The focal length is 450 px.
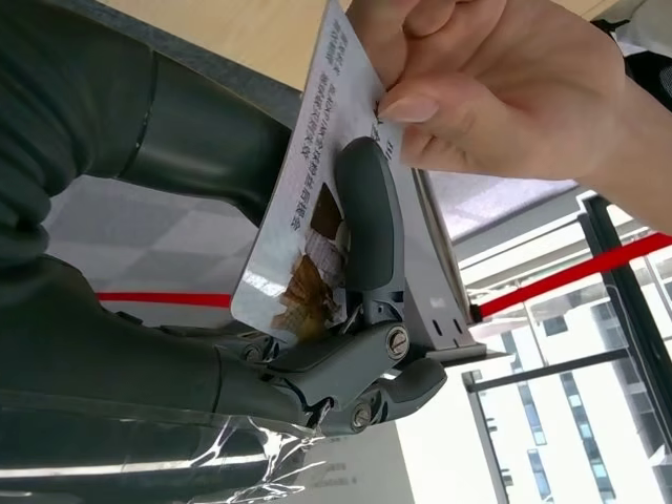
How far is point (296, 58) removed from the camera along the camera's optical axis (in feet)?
1.474

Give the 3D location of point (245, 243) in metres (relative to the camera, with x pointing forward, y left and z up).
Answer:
(2.848, 0.560, 0.054)

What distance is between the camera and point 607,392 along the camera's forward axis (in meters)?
3.208

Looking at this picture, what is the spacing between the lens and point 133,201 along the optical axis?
2130 mm

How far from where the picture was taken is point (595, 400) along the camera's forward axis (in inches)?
128.28

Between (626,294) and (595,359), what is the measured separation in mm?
569

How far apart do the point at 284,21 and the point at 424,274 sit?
1.009 m

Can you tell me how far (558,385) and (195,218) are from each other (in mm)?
2999

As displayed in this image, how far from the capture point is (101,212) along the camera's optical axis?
85.28 inches

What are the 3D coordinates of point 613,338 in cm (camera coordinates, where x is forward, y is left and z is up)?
(325.0, -208.4, -65.1)

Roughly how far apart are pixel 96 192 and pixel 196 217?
51.2 centimetres

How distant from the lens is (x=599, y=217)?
3.256 m

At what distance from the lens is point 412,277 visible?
1.265m

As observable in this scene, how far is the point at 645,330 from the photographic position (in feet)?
9.616

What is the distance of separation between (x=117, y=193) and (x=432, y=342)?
5.156 ft

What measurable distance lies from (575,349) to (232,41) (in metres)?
3.754

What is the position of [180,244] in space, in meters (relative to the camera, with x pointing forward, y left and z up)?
(2.676, 0.901, 0.045)

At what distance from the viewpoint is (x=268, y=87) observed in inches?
62.59
